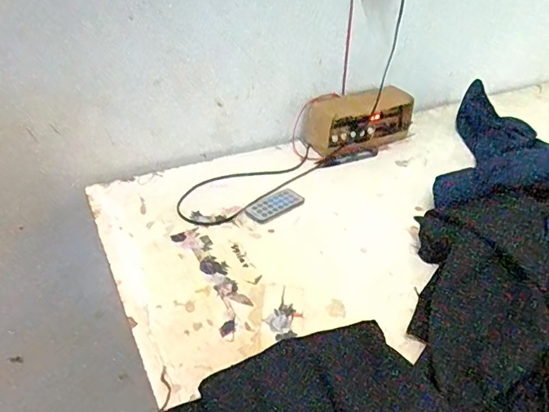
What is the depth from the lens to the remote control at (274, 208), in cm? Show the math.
Edges: (249, 218), (297, 193)
True size parallel to the image plane ≈ 7.8 cm
Size in pixels = √((297 - 249)² + (218 - 193)²) = 54 px
Focal length ≈ 470 px
Depth = focal length × true size / size in pixels = 470 × 7.8 / 54 = 67.9 cm
